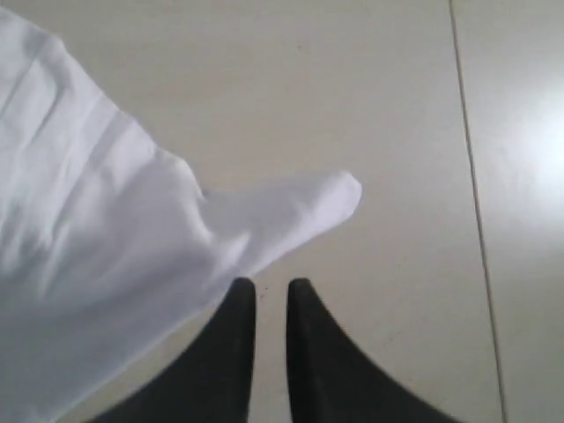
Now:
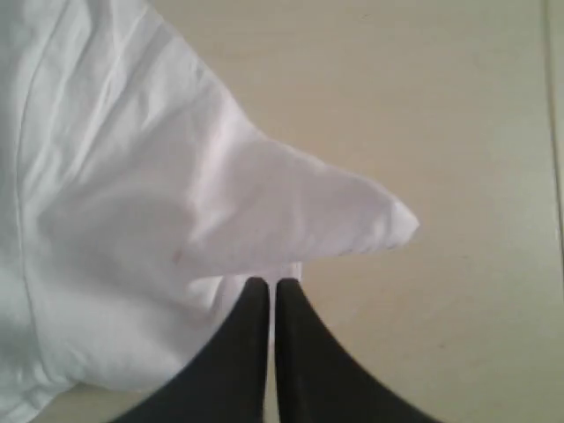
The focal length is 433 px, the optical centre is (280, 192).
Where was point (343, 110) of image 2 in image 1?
[297, 142]
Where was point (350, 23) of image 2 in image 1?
[299, 55]
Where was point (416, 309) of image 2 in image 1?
[368, 318]
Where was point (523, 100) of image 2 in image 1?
[451, 118]
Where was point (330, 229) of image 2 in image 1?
[292, 257]
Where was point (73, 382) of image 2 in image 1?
out of view
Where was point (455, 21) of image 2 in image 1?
[392, 47]
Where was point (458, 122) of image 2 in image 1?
[398, 144]
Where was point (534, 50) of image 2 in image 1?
[459, 70]
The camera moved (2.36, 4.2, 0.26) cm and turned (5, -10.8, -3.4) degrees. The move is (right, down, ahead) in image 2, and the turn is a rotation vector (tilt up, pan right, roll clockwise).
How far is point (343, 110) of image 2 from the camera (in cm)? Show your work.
Match in image 1: (297, 142)
Lens distortion: small
With the camera's turn undone = (297, 142) rotated by (-5, 10.8, 3.4) degrees = (382, 183)
Shift in y = 183 - 110 = 73 px
Pixels from centre = 183 - 192 = -9 px
Depth = (focal length × move down - pixels from centre × move ahead) / shift = (433 × 4.2 - (-9) × 0.26) / 73 = (1818.6 - (-2.34)) / 73 = 1820.94 / 73 = 24.9 cm
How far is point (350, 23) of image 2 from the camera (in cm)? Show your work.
Match in image 1: (299, 55)
Lens distortion: small
With the camera's turn undone = (299, 55) rotated by (-5, 10.8, 3.4) degrees = (388, 96)
Shift in y = 96 - 23 = 73 px
Pixels from centre = 96 - 192 = -96 px
Depth = (focal length × move down - pixels from centre × move ahead) / shift = (433 × 4.2 - (-96) × 0.26) / 73 = (1818.6 - (-24.96)) / 73 = 1843.56 / 73 = 25.3 cm
